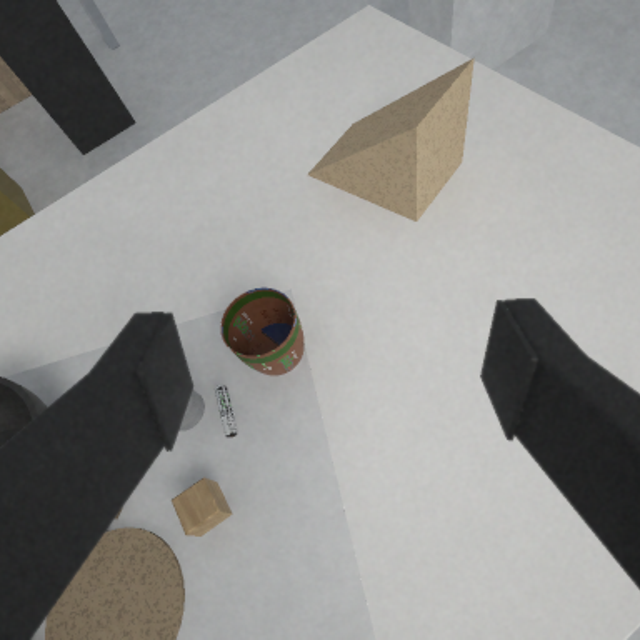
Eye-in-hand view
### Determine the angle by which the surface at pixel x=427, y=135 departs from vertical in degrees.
0 degrees

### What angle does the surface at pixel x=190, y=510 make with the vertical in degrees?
90 degrees

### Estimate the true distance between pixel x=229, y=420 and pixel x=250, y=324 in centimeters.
8.5 centimetres

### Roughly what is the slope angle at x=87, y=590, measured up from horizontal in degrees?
0 degrees

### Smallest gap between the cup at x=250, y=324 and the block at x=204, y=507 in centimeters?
8.9 centimetres

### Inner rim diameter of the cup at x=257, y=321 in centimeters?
5.8 centimetres

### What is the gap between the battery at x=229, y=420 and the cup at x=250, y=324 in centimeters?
2.7 centimetres

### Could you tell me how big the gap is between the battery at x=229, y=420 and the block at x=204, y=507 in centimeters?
3.4 centimetres

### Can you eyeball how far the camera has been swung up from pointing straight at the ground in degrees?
30 degrees

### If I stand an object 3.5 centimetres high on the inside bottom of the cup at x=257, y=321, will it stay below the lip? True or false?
true

